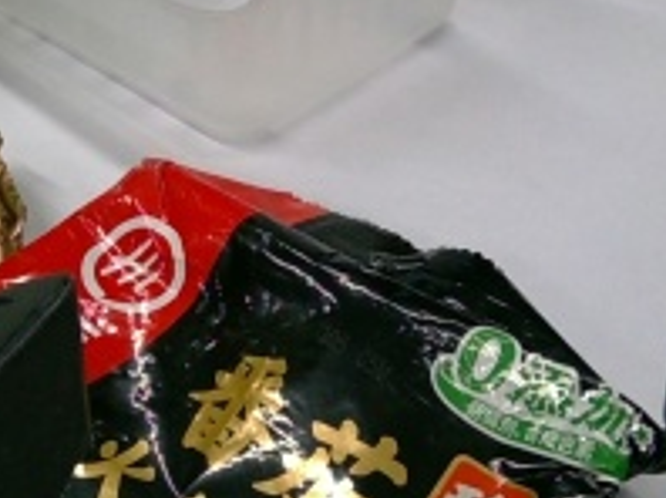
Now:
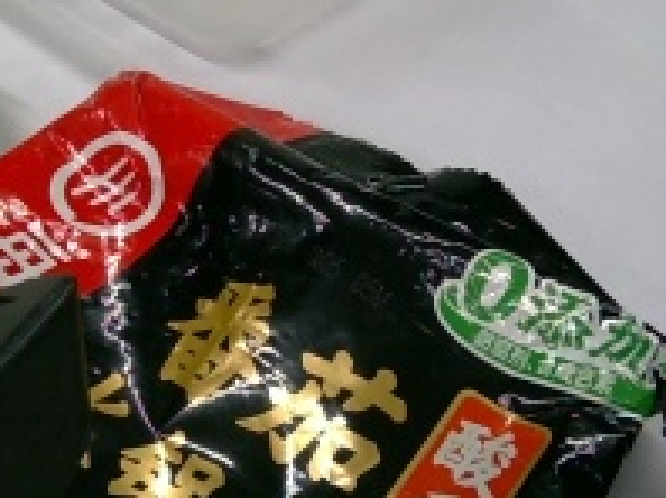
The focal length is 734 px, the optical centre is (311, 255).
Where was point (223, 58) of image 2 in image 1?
[236, 141]
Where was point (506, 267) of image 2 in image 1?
[496, 342]
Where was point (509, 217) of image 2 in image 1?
[500, 294]
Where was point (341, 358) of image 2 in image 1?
[347, 426]
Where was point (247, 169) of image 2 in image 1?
[260, 252]
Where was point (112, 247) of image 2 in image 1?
[138, 323]
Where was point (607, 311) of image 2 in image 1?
[586, 383]
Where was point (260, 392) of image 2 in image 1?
[274, 457]
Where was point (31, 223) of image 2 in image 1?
hidden
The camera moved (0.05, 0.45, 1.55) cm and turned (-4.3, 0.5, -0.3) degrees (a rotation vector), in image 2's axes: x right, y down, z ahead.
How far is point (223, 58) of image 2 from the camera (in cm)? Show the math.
Match in image 1: (236, 141)
Lens distortion: small
With the camera's turn undone = (236, 141) rotated by (4.3, -0.5, 0.3) degrees = (229, 83)
Disparity in y = 83 - 58 = 25 px
Pixels from centre = 83 - 255 = -172 px
Depth = (focal length * move down - pixels from centre * move ahead) / disparity = (734 * 0.45 - (-172) * 1.55) / 25 = (330.3 - (-266.6)) / 25 = 596.9 / 25 = 23.9 cm
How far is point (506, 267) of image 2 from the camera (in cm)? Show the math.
Match in image 1: (496, 342)
Lens distortion: small
With the camera's turn undone = (496, 342) rotated by (4.3, -0.5, 0.3) degrees = (488, 287)
Disparity in y = 287 - 267 = 20 px
Pixels from centre = 287 - 255 = 32 px
Depth = (focal length * move down - pixels from centre * move ahead) / disparity = (734 * 0.45 - 32 * 1.55) / 20 = (330.3 - 49.6) / 20 = 280.7 / 20 = 14.0 cm
